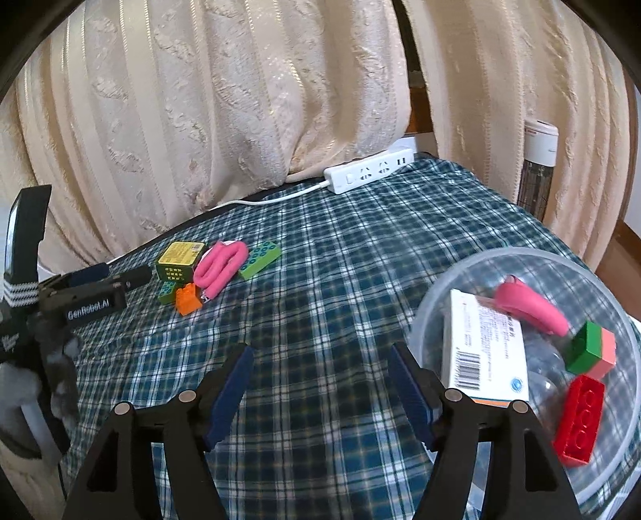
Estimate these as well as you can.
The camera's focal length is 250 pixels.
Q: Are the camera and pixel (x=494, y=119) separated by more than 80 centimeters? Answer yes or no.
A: No.
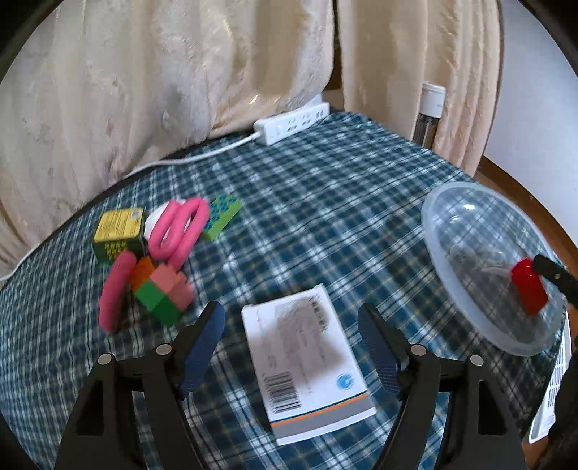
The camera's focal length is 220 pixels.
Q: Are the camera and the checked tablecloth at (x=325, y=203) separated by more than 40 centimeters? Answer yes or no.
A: No.
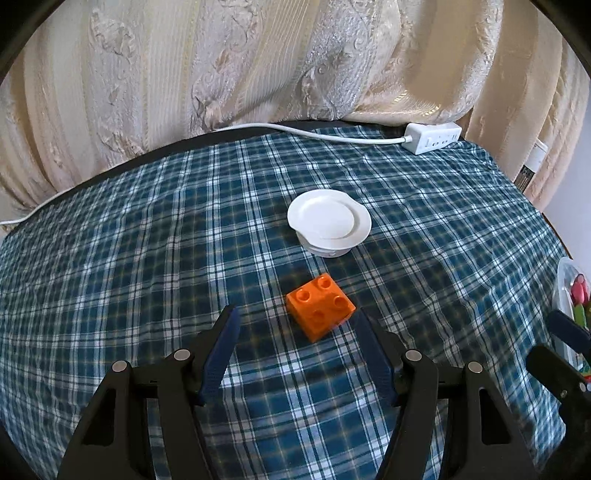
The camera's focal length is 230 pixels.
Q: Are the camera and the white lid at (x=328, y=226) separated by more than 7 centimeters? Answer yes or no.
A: Yes.
